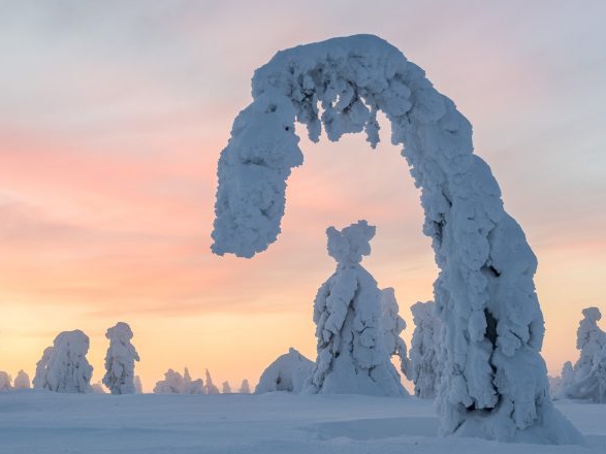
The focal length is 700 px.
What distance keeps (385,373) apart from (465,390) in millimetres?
14406

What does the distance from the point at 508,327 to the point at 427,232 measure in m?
1.80

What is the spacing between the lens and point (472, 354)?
10062 mm

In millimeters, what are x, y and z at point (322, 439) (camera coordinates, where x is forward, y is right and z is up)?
(10033, 280, -3016)

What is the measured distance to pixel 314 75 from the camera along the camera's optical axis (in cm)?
972

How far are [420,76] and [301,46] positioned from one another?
185 centimetres

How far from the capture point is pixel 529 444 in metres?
9.11

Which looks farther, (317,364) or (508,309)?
(317,364)

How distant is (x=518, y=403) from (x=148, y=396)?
12.3 m

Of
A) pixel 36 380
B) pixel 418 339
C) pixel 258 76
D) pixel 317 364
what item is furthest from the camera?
pixel 36 380

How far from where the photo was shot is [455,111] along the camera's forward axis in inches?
408

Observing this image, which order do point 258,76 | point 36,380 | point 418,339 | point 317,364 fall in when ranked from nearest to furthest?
1. point 258,76
2. point 317,364
3. point 418,339
4. point 36,380

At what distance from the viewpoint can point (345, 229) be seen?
24.9 m

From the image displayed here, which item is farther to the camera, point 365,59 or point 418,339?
point 418,339

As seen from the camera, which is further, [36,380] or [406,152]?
[36,380]

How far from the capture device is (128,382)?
4506 centimetres

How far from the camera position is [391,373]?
80.6 ft

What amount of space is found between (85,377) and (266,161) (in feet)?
119

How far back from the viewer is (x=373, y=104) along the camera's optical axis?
403 inches

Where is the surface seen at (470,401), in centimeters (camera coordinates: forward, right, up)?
(1006, 240, -251)

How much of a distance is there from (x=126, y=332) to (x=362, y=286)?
2488 centimetres

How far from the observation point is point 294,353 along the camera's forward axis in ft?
94.2

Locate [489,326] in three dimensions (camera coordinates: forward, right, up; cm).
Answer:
(1020, 272, -145)
